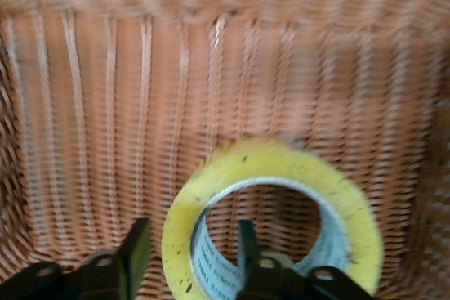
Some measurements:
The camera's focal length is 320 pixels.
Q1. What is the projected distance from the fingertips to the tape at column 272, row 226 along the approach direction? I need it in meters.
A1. 0.055 meters

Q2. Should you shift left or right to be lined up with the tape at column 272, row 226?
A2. right

